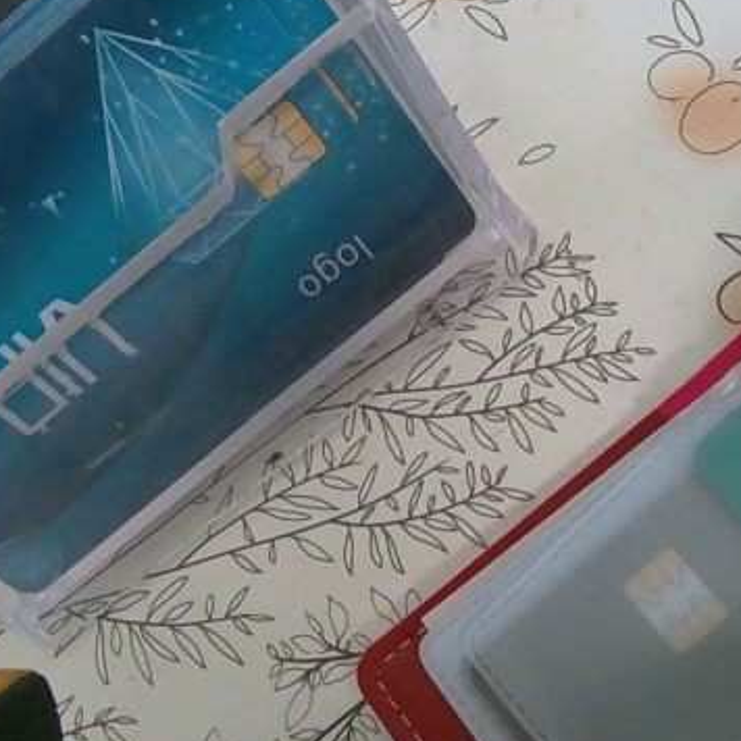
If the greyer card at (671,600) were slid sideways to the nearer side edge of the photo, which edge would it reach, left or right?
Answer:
Right
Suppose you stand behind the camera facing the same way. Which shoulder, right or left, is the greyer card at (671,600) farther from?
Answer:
Left
